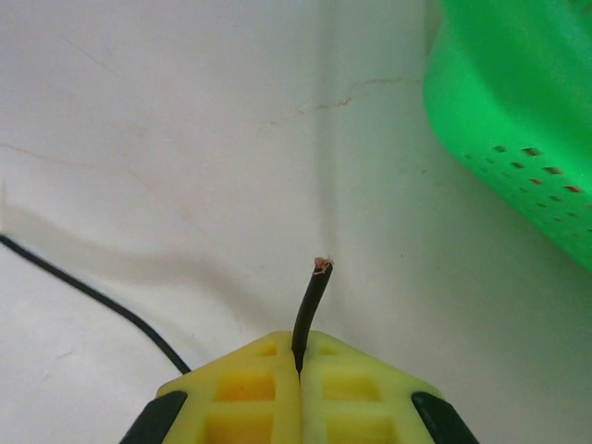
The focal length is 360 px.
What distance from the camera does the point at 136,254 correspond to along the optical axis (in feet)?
0.464

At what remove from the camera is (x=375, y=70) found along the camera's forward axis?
152 millimetres

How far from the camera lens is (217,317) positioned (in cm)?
14.1

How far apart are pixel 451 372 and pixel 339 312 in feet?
0.168

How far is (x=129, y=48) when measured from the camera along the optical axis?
14.8cm

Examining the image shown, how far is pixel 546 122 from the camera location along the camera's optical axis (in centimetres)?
7.0

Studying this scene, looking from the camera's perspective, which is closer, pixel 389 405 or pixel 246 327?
pixel 389 405

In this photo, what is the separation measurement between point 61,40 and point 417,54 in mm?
148

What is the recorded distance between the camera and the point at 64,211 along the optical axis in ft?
0.464

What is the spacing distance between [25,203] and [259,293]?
0.098 meters

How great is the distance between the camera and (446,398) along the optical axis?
0.468 ft

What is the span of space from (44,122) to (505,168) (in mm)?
171

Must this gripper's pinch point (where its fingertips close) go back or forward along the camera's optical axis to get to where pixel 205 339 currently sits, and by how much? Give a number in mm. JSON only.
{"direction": "forward", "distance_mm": 46}

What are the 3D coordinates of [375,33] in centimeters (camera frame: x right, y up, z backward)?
(3.4, 8.0, -15.4)

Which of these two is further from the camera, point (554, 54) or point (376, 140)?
point (376, 140)

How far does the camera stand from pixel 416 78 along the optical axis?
15.3 cm

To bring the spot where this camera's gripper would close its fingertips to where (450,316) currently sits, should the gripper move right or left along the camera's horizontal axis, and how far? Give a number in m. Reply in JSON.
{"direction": "right", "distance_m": 0.062}

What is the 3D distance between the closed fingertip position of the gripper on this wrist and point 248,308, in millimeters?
52

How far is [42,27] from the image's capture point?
14.7 centimetres

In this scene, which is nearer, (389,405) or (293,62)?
(389,405)

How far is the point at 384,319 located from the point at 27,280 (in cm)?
14.0

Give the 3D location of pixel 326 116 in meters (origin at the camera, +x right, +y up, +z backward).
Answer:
(0.013, 0.044, -0.150)

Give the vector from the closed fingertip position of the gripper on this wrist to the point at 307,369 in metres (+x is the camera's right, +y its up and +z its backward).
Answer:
(0.001, 0.004, 0.022)

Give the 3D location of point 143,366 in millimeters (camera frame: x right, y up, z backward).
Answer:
(-58, -55, -138)

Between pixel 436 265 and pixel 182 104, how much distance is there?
122 mm
